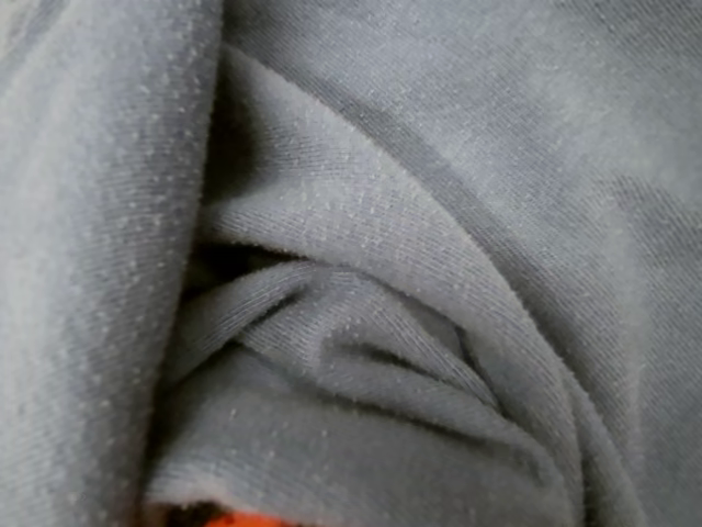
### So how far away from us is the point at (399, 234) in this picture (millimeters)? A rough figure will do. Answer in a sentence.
The camera is separated from the point at (399, 234) by 79 millimeters.

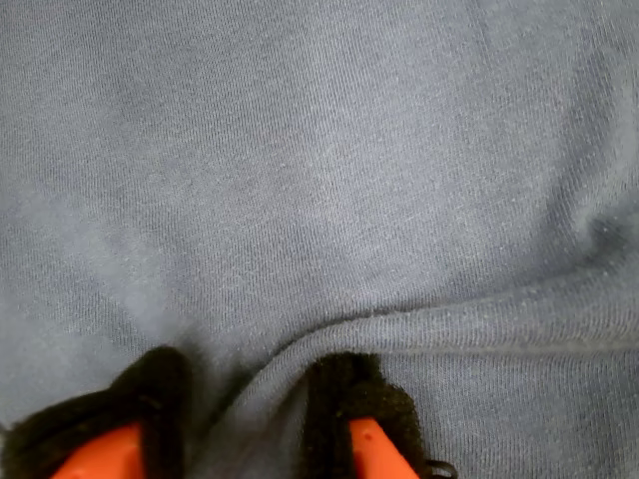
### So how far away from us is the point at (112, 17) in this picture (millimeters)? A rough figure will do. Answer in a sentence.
The camera is separated from the point at (112, 17) by 113 millimeters.

